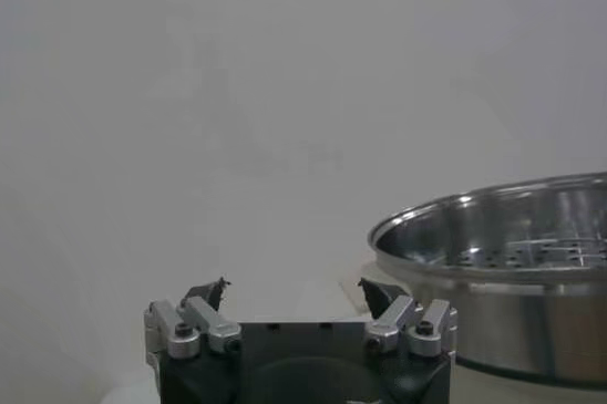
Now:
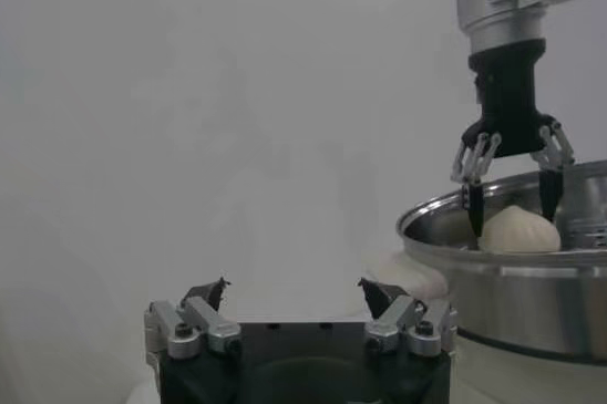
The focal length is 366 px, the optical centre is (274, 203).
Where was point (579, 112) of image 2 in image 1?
[561, 125]
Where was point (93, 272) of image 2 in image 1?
[67, 274]
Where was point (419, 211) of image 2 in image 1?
[392, 222]
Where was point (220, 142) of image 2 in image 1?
[202, 144]
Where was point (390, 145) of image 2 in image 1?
[373, 152]
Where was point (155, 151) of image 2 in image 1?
[135, 151]
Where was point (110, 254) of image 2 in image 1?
[85, 255]
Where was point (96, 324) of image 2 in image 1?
[70, 327]
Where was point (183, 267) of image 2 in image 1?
[160, 270]
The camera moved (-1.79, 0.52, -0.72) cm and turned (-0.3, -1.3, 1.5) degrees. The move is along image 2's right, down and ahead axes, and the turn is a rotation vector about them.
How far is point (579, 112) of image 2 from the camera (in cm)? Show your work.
Same point in image 1: (561, 125)
Lens distortion: small
Without the rotation = (561, 125) rotated by (0.3, 1.3, -1.5) degrees = (573, 114)
Disparity in x = 573 - 579 = -6 px, too small to triangulate
Depth by eye ≈ 68.0 cm
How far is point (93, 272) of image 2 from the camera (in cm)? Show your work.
Same point in image 1: (67, 274)
Lens distortion: small
Without the rotation = (67, 274) rotated by (0.3, 1.3, -1.5) degrees = (80, 276)
Disparity in x = 80 - 93 = -13 px
Pixels from centre = 80 - 274 = -194 px
Depth = (focal length * move right - pixels from centre * move ahead) / disparity = (366 * (-1.79) - (-194) * (-0.72)) / (-13) = (-655.14 - 139.68) / (-13) = -794.82 / (-13) = 61.1 cm
